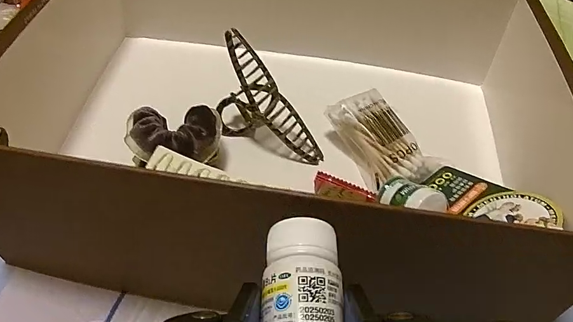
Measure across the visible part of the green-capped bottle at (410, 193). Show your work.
Actual size: about 4.1 cm
Edge pixels: (380, 189), (445, 199)
Apparent size = sqrt((445 - 380)^2 + (199 - 189)^2) = 66 px
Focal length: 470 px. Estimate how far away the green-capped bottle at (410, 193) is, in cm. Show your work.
Depth = focal length * actual size / apparent size = 470 * 4.1 / 66 = 29.2 cm
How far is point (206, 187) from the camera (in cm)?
17.3
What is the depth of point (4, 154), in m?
0.171
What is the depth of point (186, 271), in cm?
22.7
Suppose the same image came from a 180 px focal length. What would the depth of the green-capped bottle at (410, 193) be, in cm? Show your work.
Depth = focal length * actual size / apparent size = 180 * 4.1 / 66 = 11.2 cm
